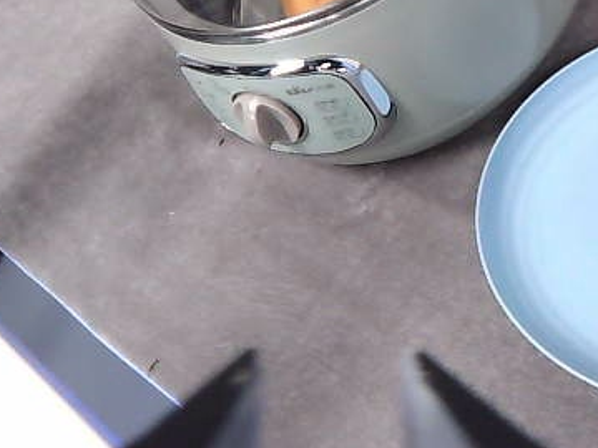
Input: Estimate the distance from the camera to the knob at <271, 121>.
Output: Approximately 38.3 cm
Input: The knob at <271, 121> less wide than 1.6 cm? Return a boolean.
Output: False
